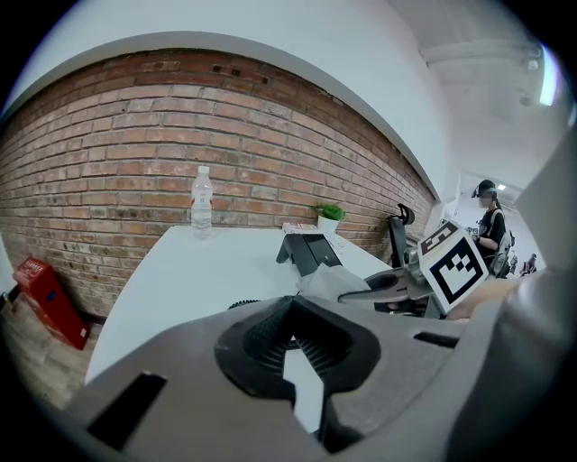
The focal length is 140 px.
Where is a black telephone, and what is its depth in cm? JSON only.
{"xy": [307, 251], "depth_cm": 30.6}
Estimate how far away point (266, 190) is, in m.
0.559
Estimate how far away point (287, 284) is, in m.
0.306
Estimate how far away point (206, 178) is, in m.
0.355
